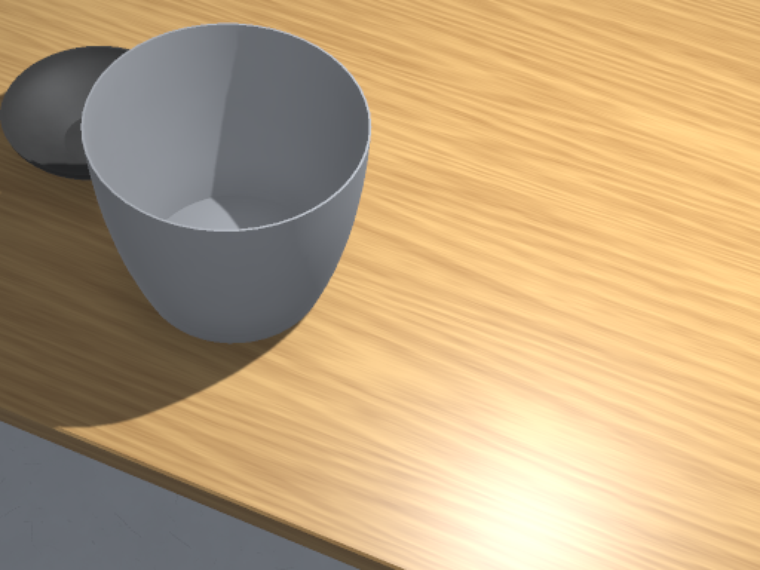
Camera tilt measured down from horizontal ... 54°
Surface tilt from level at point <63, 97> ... 32°
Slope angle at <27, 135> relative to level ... 38°
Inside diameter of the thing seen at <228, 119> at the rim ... 20.0 centimeters
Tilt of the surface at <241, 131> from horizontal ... 80°
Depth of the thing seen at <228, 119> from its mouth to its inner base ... 17.1 centimeters
